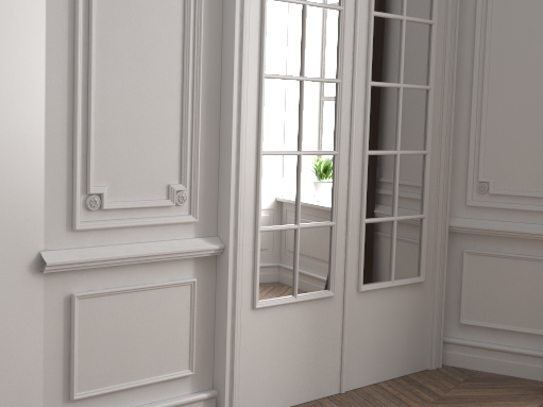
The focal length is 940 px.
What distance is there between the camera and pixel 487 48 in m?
4.95

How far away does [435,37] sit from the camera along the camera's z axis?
4815 mm

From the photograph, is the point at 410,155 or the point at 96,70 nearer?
the point at 96,70

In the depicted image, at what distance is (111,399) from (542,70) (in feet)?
8.96

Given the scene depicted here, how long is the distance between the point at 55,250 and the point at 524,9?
278 cm

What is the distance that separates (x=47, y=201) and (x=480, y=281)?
8.41 feet

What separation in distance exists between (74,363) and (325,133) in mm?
1571

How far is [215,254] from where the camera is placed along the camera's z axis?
3.96 m

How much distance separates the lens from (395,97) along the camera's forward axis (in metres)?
4.67

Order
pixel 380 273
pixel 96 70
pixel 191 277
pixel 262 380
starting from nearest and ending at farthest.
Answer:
pixel 96 70 < pixel 191 277 < pixel 262 380 < pixel 380 273

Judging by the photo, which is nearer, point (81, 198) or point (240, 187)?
point (81, 198)

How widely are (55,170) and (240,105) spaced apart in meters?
0.87

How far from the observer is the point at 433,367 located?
199 inches

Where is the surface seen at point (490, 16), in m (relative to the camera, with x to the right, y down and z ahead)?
(1.15, -0.98, 4.93)

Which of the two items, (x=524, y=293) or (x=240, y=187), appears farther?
(x=524, y=293)

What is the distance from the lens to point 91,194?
3.55 meters

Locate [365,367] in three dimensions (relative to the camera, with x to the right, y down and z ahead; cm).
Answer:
(47, 82, 468)

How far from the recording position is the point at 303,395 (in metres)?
4.39

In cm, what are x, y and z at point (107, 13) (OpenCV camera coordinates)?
(-61, -71, 353)

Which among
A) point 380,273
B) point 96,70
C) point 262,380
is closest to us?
point 96,70

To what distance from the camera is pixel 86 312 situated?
3570mm

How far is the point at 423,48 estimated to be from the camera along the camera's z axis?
4.78m

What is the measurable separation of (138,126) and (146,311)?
74 cm
